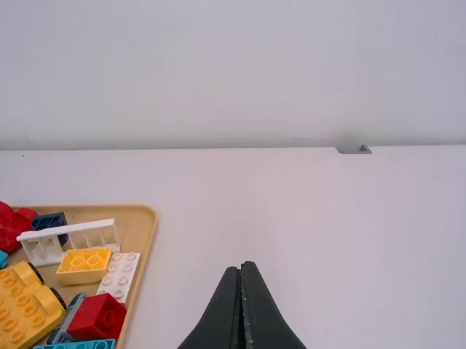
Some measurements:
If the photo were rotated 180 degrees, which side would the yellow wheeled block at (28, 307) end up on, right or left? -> right
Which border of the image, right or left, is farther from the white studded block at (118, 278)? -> right
